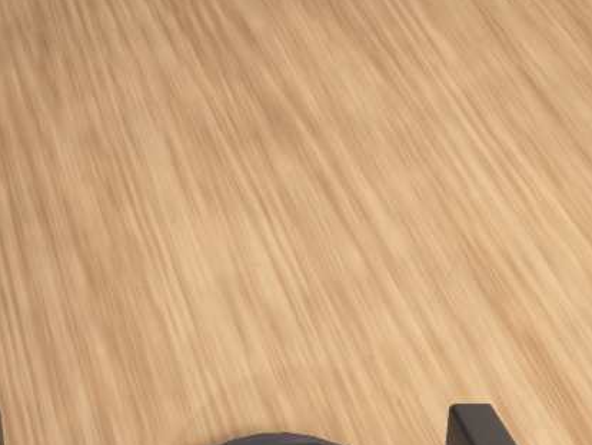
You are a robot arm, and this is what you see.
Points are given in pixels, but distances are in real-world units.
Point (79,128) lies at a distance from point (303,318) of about 22.5 centimetres.
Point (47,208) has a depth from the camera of 49.9 centimetres.
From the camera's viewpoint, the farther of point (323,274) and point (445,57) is point (445,57).
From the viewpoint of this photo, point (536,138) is 52.8 centimetres away.
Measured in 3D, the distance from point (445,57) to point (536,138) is 9.4 centimetres.
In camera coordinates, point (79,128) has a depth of 52.9 centimetres.
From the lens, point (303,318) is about 46.6 centimetres away.
